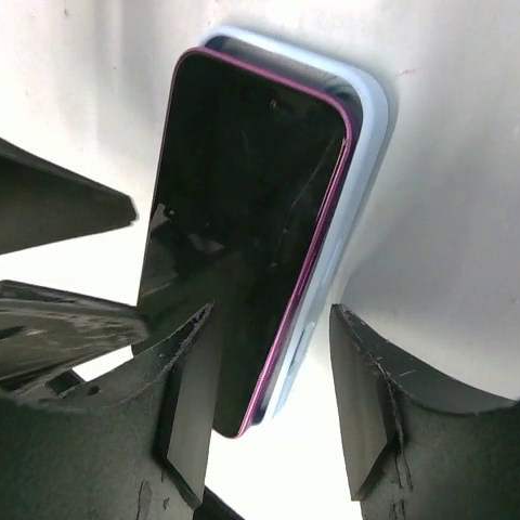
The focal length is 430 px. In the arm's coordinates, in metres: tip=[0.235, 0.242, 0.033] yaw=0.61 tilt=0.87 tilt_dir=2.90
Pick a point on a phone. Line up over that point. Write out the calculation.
Phone: at (258, 145)
Spot straight below the gripper: (275, 310)
Error right in the picture ≈ -0.006 m
Error up in the picture ≈ 0.056 m
Picture right, in the arm's axes = (cos(yaw), sin(yaw)) = (cos(0.61), sin(0.61)) = (0.820, 0.573)
Picture up, in the arm's axes = (-sin(yaw), cos(yaw)) = (-0.573, 0.820)
Move = error right · picture right + error up · picture up = -0.006 · (0.820, 0.573) + 0.056 · (-0.573, 0.820) = (-0.037, 0.042) m
Target = tip + move = (0.235, 0.242) + (-0.037, 0.042) = (0.198, 0.284) m
Distance to move = √((-0.037)² + 0.042²) = 0.056 m
Lined up before moving (within 0.02 m)? 0.056 ≥ 0.02, so no
